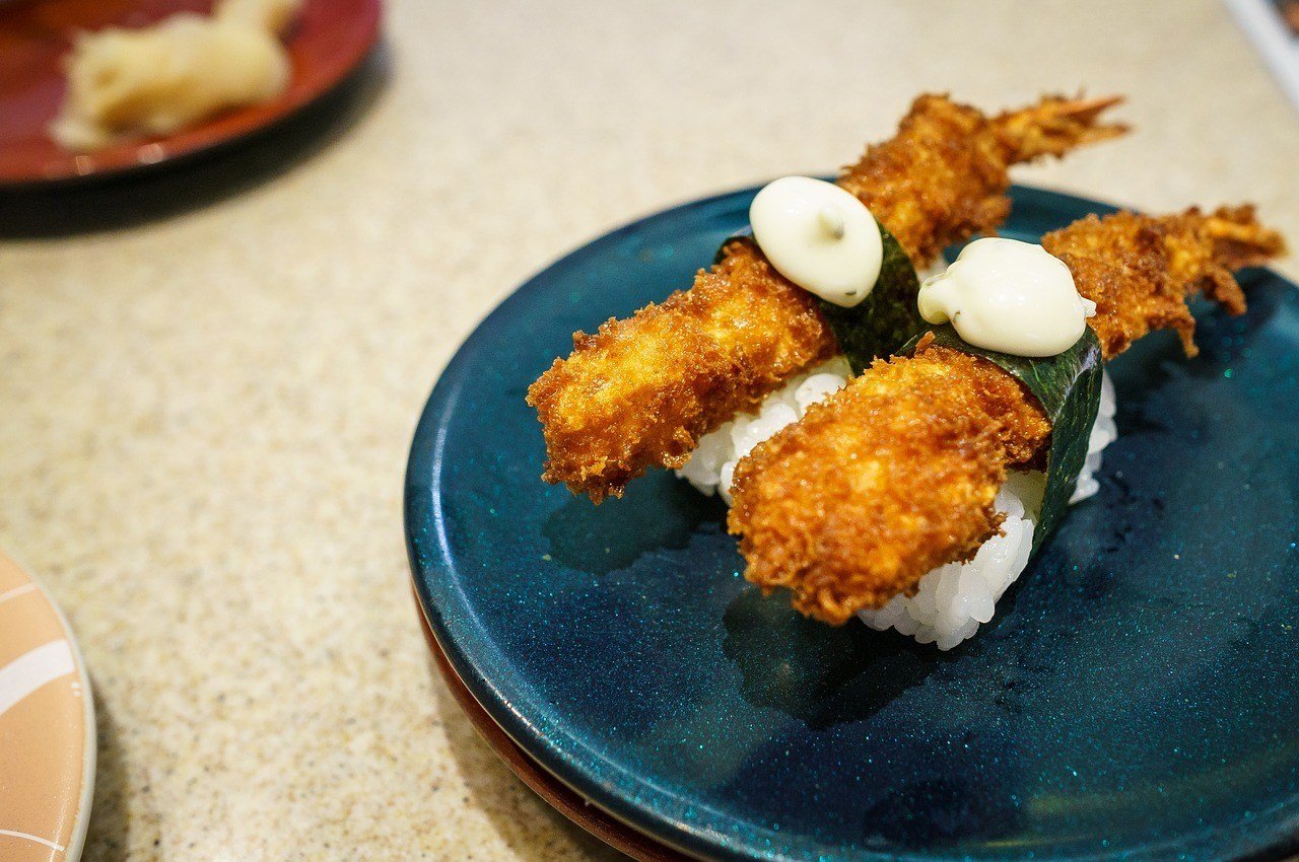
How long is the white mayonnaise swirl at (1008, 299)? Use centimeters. About 2.2 centimeters.
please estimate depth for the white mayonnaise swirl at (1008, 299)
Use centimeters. About 17.0 centimeters.
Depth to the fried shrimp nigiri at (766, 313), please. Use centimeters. About 19.0 centimeters.
